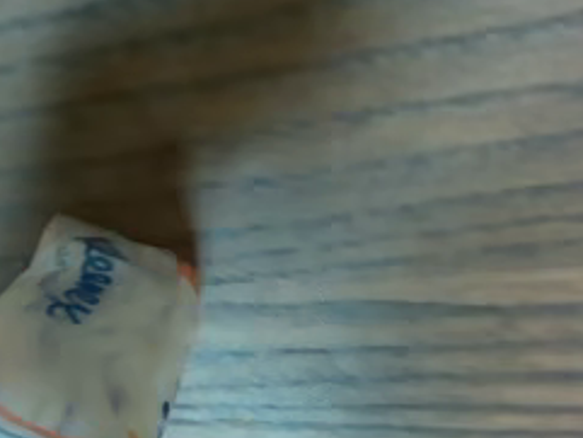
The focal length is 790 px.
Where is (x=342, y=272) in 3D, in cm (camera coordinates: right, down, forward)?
(0.8, 0.9, 13.4)

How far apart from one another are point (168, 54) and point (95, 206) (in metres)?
0.028

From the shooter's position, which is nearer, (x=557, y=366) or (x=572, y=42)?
(x=572, y=42)

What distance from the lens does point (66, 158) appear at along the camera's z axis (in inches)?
4.85

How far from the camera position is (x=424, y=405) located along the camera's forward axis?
145 millimetres

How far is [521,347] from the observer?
0.142 metres

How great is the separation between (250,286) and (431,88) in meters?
0.043

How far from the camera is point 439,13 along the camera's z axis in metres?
0.119

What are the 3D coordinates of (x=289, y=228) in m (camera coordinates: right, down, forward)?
(-0.001, 0.002, 0.131)

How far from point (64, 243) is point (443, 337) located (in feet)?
0.219

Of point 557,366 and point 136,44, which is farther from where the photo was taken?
point 557,366

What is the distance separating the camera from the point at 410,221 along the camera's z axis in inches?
5.17

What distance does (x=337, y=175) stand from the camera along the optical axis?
12.7 cm

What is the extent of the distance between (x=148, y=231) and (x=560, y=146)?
0.215 ft

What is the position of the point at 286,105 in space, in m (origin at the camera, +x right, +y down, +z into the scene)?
(-0.001, -0.017, 0.122)

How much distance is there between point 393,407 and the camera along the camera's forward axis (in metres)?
0.145

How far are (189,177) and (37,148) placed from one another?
25 millimetres

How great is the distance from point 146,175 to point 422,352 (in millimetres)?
57

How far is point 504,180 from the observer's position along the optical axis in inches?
5.09

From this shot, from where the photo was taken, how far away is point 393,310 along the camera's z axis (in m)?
0.138
